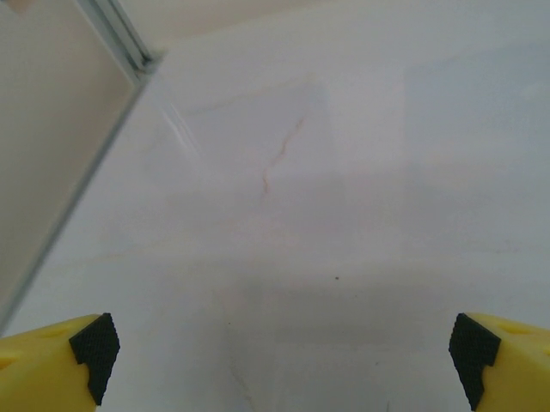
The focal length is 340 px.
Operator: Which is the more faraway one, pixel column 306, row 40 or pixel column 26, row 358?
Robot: pixel column 306, row 40
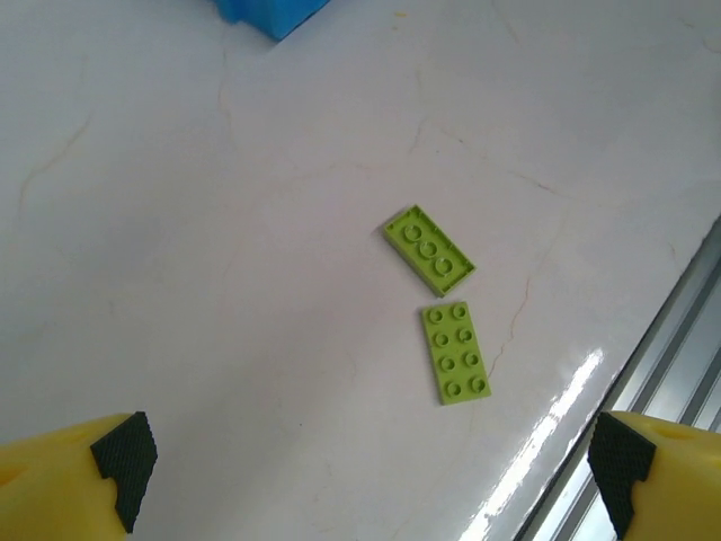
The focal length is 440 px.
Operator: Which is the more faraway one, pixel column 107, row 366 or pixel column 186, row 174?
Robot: pixel column 186, row 174
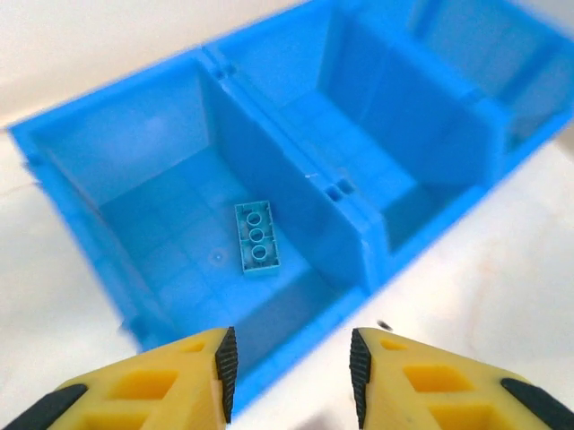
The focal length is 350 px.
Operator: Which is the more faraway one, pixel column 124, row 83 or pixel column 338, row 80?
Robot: pixel column 338, row 80
